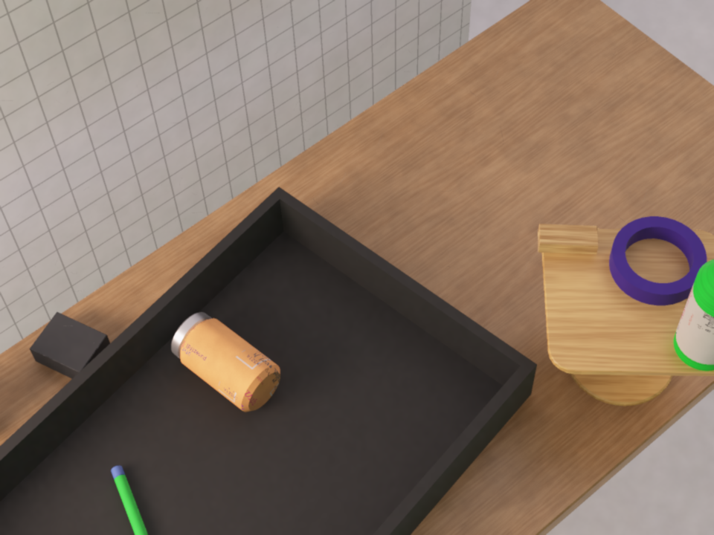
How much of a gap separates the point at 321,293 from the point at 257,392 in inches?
7.20

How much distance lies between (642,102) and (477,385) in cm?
50.5

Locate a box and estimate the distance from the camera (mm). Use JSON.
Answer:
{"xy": [68, 345], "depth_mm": 1542}

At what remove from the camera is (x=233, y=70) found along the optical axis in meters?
1.864

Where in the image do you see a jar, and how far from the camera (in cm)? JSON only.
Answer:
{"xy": [226, 361], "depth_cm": 148.5}

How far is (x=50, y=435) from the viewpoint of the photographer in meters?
1.474

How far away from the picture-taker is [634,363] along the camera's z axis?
1.390 m

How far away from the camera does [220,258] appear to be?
156.4 centimetres

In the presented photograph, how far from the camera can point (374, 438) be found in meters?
1.499

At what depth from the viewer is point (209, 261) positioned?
61.14 inches

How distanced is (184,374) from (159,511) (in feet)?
0.582

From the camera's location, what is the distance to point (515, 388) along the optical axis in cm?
145.0

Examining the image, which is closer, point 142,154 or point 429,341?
point 429,341

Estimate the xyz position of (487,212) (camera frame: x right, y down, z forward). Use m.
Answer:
(0.171, -0.072, 1.674)

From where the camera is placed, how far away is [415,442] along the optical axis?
4.906ft

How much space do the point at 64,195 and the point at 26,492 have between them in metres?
0.483

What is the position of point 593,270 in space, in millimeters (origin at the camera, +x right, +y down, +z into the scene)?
(269, 4, 1456)

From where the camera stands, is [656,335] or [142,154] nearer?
[656,335]

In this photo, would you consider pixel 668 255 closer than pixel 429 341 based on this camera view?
Yes
